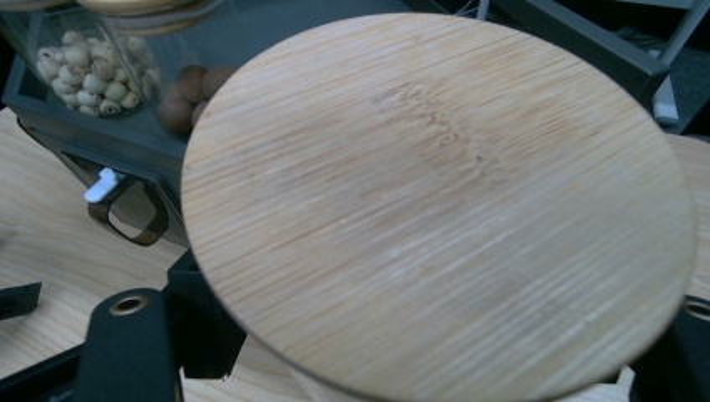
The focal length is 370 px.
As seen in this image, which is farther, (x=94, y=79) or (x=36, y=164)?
(x=36, y=164)

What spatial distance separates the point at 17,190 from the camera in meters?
0.371

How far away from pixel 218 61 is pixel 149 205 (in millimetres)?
139

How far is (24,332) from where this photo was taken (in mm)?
277

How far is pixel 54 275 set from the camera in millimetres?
307

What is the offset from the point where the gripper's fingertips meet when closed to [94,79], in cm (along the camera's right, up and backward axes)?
(-16.5, 7.9, -10.5)

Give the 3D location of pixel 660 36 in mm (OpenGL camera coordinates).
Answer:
(1379, 742, -1629)

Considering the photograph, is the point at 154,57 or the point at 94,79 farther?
the point at 94,79

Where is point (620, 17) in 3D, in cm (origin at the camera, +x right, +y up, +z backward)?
(122.3, 84.2, -166.0)

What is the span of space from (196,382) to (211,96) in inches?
7.58

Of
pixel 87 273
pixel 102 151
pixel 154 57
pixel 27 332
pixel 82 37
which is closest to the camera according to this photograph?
pixel 154 57

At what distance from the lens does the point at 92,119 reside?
0.207 metres

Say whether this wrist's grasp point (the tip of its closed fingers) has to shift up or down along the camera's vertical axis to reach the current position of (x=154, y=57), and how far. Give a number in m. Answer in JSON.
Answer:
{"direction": "up", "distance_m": 0.073}

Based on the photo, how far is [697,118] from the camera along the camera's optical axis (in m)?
0.896

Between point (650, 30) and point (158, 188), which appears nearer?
point (158, 188)

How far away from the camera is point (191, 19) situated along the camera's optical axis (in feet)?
0.530

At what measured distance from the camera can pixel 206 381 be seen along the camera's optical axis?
0.250 metres

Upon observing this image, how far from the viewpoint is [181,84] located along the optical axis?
0.182m

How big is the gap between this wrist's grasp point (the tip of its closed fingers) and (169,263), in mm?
261

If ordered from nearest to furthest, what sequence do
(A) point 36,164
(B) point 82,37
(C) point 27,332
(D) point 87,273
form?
(B) point 82,37
(C) point 27,332
(D) point 87,273
(A) point 36,164

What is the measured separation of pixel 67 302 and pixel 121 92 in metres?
0.183

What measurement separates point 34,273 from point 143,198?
0.146 meters

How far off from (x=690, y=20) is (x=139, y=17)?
1.844 m

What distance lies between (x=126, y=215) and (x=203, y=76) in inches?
7.11

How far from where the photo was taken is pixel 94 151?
0.225 m

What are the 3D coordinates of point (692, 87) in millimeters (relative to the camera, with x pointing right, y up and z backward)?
(1320, 440, -1414)

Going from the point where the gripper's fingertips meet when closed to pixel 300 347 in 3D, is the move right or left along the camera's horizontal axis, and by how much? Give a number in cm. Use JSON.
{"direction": "left", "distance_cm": 1.7}
